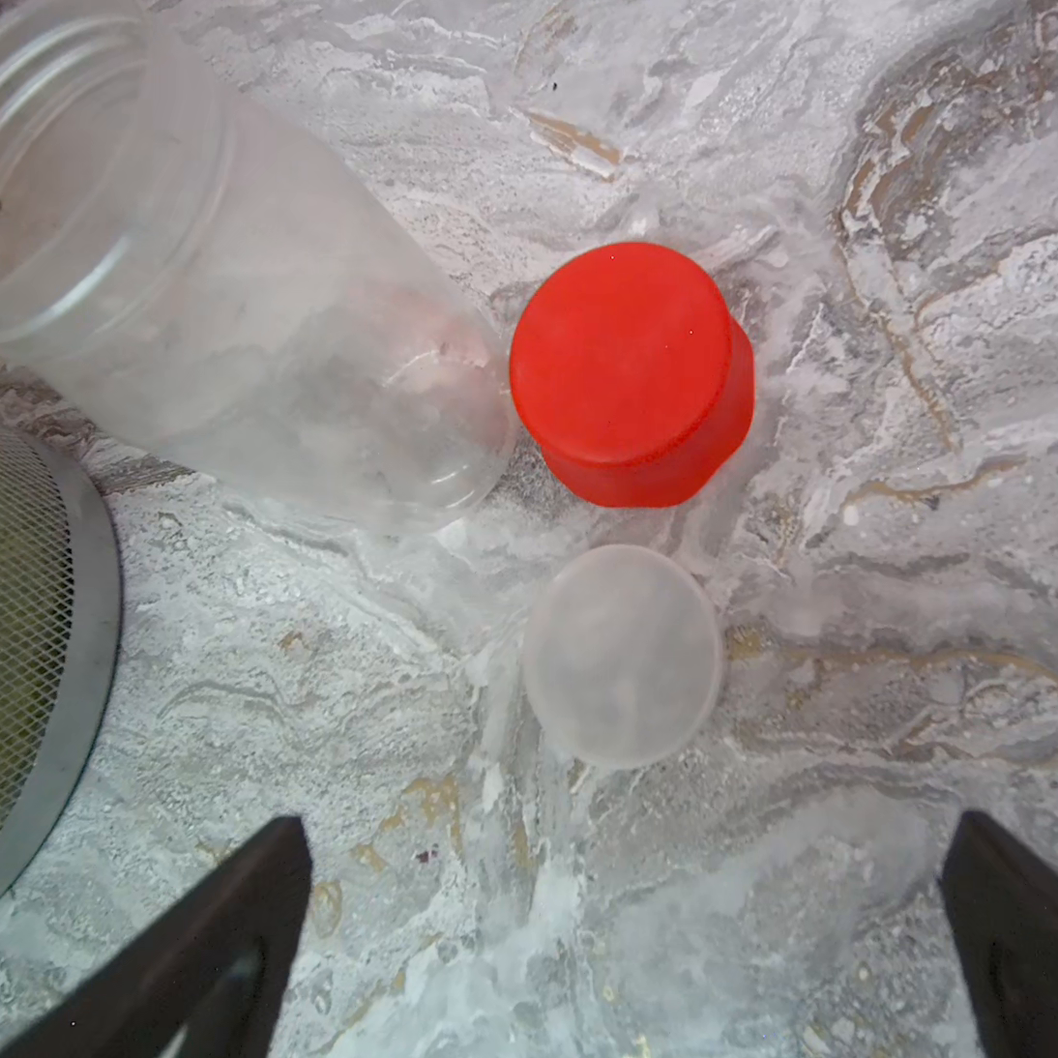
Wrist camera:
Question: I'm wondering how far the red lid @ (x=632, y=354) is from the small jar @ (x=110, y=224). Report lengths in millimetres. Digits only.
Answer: 114

